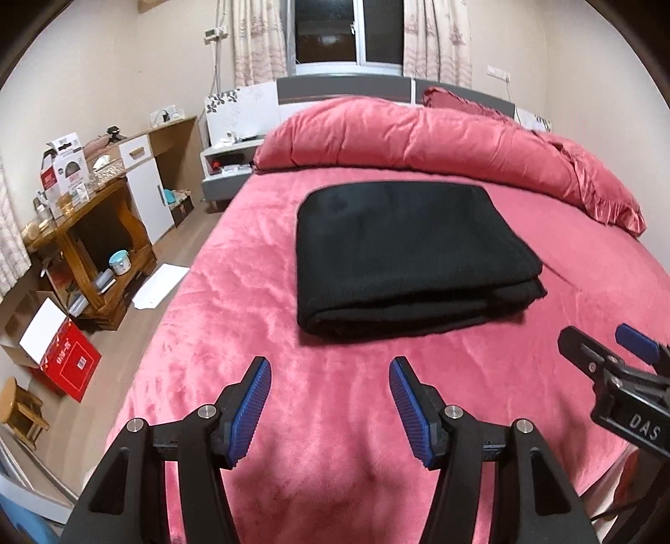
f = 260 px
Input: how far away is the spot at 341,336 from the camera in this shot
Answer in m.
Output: 0.26 m
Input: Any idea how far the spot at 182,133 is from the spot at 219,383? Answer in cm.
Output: 218 cm
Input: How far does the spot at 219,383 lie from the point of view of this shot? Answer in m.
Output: 0.22 m
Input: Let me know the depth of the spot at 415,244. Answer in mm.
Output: 259 mm
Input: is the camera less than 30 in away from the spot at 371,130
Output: Yep
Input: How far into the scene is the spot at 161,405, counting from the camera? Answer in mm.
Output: 203 mm
